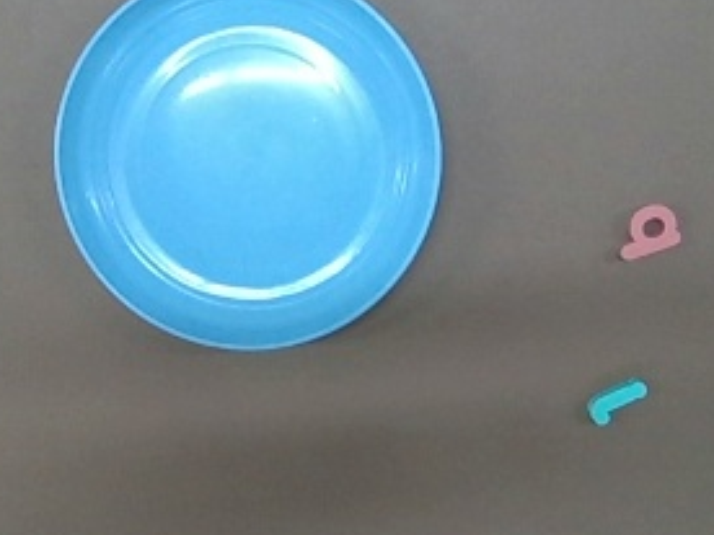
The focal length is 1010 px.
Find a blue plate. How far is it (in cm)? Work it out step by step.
Pixel: (249, 140)
Endpoints: (55, 155), (441, 155)
Apparent span = 441 − 55 = 386 px
Real span ≈ 19.7 cm
Distance from the camera = focal length × real span / apparent span = 1010 × 19.7 / 386 = 51.5 cm
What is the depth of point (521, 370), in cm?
54.7
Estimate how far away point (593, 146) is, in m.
0.527
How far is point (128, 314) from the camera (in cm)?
55.0
